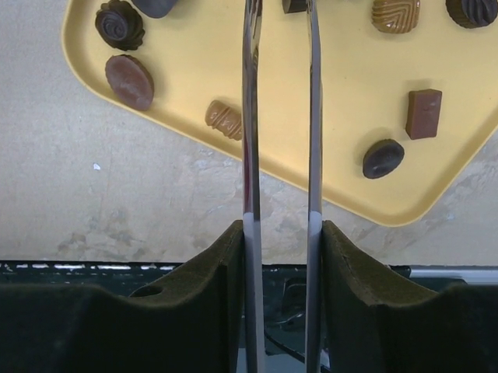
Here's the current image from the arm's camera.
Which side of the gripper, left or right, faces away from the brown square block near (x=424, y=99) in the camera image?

Left

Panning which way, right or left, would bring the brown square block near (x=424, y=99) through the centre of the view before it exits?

Right

